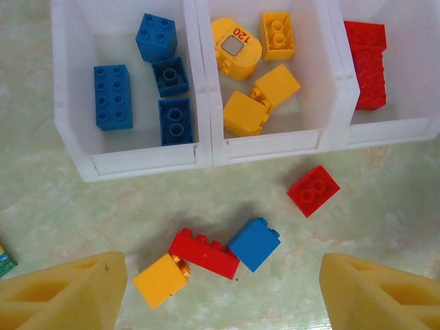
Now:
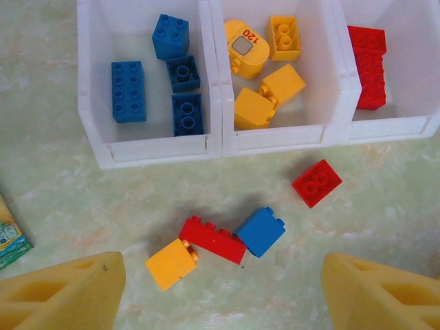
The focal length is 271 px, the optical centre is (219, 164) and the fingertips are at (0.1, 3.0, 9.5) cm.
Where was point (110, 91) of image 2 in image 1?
[93, 98]
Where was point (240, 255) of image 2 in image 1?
[233, 269]
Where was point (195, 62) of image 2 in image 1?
[183, 64]
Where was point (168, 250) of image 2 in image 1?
[158, 266]
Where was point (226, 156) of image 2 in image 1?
[217, 165]
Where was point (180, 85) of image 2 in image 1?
[167, 89]
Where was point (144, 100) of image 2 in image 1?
[130, 106]
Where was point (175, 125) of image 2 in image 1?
[163, 133]
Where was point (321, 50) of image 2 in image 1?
[316, 50]
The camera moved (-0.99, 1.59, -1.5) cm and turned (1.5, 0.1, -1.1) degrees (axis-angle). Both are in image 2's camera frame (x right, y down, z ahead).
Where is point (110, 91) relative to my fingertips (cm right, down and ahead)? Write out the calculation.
Same point in image 1: (93, 98)
Lens distortion: small
With the camera's turn undone = (93, 98) rotated by (-1.5, -0.1, 1.1) degrees = (94, 103)
Disparity in x = 94 − 110 = -16 px
Pixels from centre = 94 − 219 = -125 px
Depth = (focal length × move right − pixels from centre × move ahead) / disparity = (271 × (-0.99) − (-125) × (-1.5)) / (-16) = (-268.29 − 187.5) / (-16) = -455.79 / (-16) = 28.5 cm
Right of the camera ≈ -11.6 cm
Down from the camera ≈ -7.8 cm
From the fingertips = (right, down, depth) − fingertips = (-11.6, -7.8, 28.5) − (0.1, 3.0, 9.5) = (-11.7, -10.8, 19.0) cm
Would the fingertips close on that exact spot? no
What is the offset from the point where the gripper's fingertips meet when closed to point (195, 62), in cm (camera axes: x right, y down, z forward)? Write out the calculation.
Same point in image 1: (183, 64)
Lens distortion: small
With the camera's turn undone = (183, 64) rotated by (-1.5, -0.1, 1.1) degrees = (185, 71)
Disparity in x = 185 − 195 = -10 px
Pixels from centre = 185 − 219 = -34 px
Depth = (focal length × move right − pixels from centre × move ahead) / disparity = (271 × (-0.99) − (-34) × (-1.5)) / (-10) = (-268.29 − 51) / (-10) = -319.29 / (-10) = 31.9 cm
Right of the camera = (x − centre x) × depth / focal length = (195 − 219) × 31.9 / 271 = -2.8 cm
Down from the camera = (y − centre y) × depth / focal length = (62 − 164) × 31.9 / 271 = -12.0 cm
From the fingertips = (right, down, depth) − fingertips = (-2.8, -12.0, 31.9) − (0.1, 3.0, 9.5) = (-2.9, -15.0, 22.4) cm
Would the fingertips close on that exact spot? no
